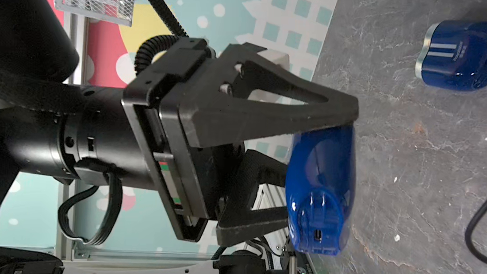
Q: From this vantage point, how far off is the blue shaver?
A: 13.4 centimetres
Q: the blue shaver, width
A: 3.2 centimetres
